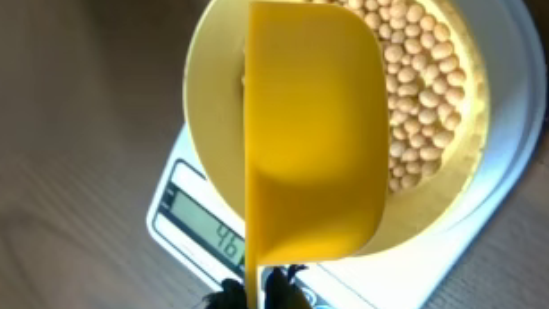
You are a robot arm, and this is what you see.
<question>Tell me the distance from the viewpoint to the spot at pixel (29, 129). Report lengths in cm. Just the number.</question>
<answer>40.2</answer>
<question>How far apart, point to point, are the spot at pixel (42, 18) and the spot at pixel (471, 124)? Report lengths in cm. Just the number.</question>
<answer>29.5</answer>
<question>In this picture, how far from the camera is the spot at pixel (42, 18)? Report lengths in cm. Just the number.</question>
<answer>37.9</answer>
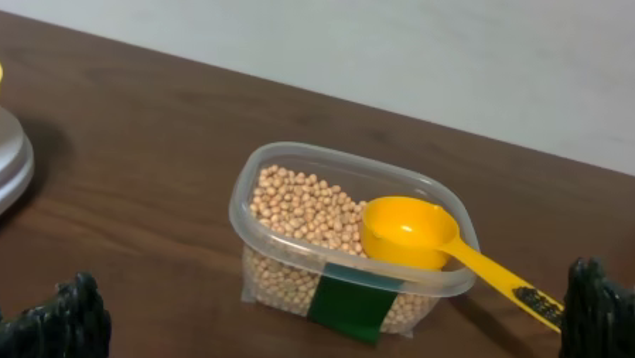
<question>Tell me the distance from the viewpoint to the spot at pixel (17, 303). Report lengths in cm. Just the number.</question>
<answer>26.7</answer>
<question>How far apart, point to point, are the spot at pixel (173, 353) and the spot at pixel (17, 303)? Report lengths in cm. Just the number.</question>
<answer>9.4</answer>
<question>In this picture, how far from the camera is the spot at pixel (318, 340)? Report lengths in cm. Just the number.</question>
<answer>29.4</answer>
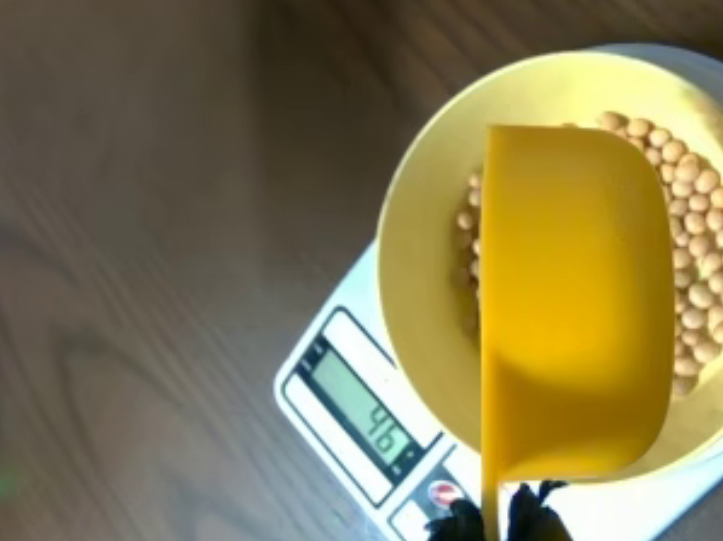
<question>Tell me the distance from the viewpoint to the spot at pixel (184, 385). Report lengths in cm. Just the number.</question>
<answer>39.9</answer>
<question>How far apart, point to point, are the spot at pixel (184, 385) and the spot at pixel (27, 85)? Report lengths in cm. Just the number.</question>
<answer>18.9</answer>
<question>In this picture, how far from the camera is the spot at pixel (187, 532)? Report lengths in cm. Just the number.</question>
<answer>40.0</answer>
